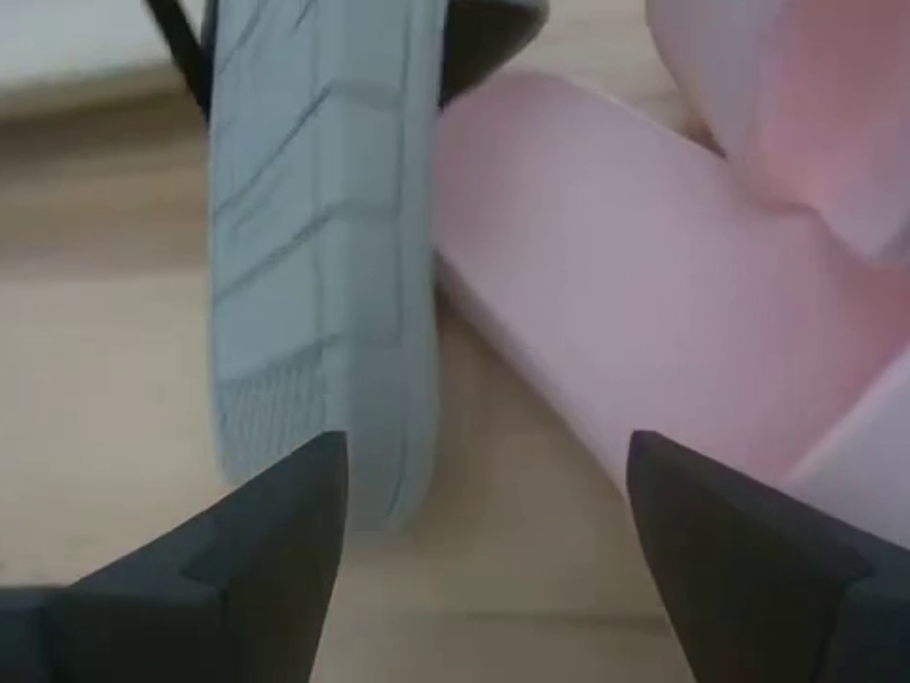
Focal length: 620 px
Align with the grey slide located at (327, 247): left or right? left
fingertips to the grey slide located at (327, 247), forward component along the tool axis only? 1.1 inches
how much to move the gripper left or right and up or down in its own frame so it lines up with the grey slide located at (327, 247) 1.3 inches left; 1.2 inches up
